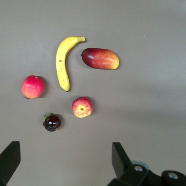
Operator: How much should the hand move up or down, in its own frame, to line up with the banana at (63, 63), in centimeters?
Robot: You need 12.3 cm up.
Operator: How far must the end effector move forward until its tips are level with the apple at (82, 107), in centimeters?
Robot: 33.7 cm in the pointing direction.
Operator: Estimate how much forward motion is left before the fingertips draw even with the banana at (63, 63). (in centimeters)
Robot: Approximately 36.8 cm.
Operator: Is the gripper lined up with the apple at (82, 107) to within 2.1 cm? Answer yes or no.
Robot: no
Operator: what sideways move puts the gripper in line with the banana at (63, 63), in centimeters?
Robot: Approximately 3.1 cm to the left.
